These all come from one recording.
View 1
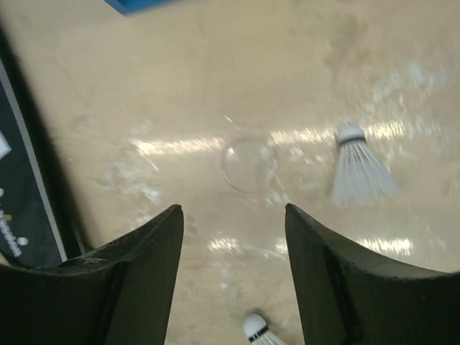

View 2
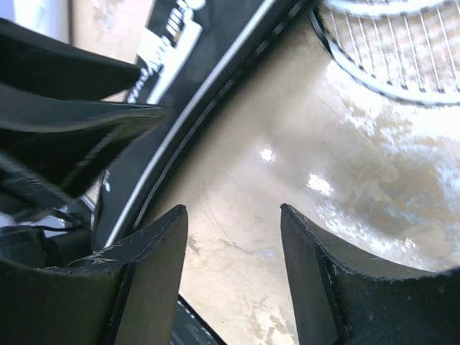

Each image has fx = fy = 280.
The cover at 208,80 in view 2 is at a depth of 220 mm.
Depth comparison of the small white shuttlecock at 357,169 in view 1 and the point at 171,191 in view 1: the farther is the point at 171,191 in view 1.
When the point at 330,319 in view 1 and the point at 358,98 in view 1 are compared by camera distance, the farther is the point at 358,98 in view 1.
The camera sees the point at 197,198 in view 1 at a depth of 347 mm.
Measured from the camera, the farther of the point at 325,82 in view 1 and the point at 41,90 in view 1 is the point at 41,90 in view 1.
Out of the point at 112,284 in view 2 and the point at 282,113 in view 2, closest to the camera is the point at 112,284 in view 2.
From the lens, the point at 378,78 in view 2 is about 187 mm away.
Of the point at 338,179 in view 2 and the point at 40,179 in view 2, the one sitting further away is the point at 338,179 in view 2.
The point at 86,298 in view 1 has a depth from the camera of 54 mm.
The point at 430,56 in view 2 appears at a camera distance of 169 mm.
